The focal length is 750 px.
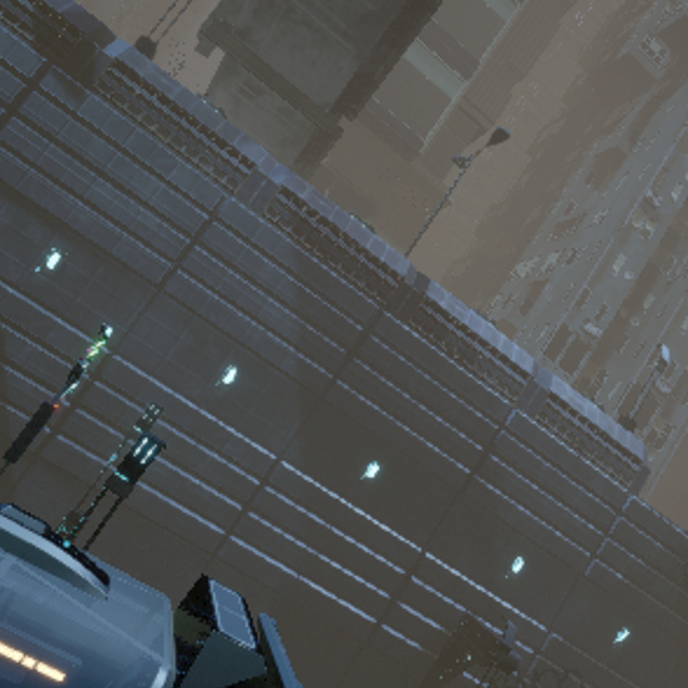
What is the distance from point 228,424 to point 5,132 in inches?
412

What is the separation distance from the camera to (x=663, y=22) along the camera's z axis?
161 ft

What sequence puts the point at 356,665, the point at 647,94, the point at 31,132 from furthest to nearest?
the point at 647,94 > the point at 356,665 > the point at 31,132

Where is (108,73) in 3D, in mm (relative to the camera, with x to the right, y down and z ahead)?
(-6934, -8117, 24227)

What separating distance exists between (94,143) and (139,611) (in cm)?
1387

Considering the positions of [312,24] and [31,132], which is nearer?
[31,132]

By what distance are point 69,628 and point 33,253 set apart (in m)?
16.4

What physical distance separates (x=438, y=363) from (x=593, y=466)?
7307 mm

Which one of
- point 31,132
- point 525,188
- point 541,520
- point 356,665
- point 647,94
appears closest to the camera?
point 31,132

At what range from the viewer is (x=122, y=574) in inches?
925

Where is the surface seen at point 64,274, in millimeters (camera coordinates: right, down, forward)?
(-8037, -1949, 23309)

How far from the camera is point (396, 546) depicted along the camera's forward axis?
25.2 m

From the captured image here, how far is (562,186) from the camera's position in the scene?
185 feet

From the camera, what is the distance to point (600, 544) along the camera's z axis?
27.1m

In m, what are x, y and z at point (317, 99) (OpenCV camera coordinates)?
(-0.79, -8.87, 28.24)

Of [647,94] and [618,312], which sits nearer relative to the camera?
[618,312]

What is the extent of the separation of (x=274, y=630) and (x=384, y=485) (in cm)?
1678

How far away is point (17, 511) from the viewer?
758 cm

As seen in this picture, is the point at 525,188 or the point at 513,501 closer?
the point at 513,501

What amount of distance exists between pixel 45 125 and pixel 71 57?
2308 millimetres

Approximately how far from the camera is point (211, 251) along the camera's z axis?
24.1m

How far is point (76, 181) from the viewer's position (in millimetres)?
23237

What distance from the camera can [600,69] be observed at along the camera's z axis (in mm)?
55740
